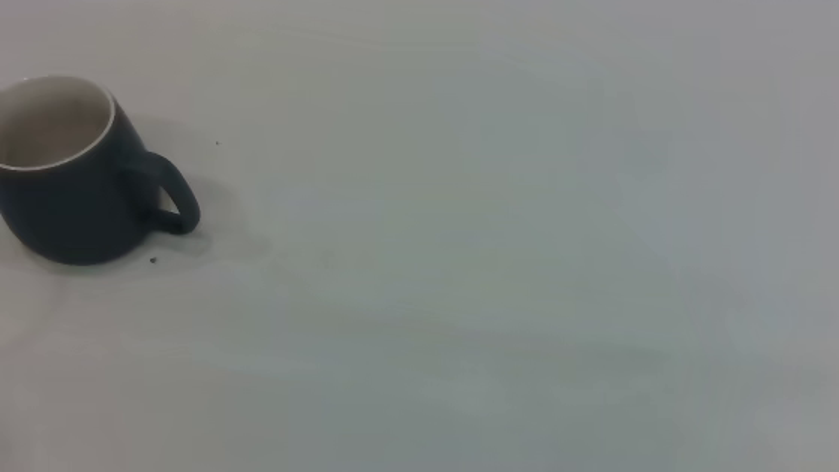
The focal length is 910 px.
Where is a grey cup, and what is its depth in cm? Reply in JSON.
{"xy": [68, 190], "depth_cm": 50.6}
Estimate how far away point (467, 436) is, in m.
0.501
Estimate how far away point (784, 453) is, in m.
0.497
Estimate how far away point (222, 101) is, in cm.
62.7
